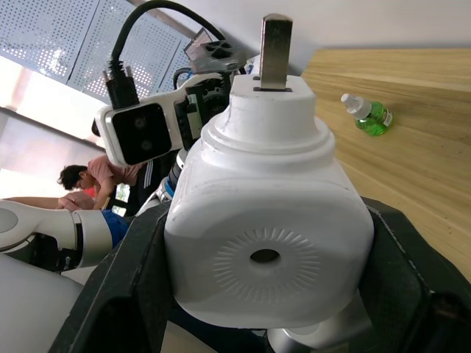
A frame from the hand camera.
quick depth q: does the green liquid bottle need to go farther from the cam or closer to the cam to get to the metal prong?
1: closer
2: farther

1

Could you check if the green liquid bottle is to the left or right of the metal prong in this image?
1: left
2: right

2

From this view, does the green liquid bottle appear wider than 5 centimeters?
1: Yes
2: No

2

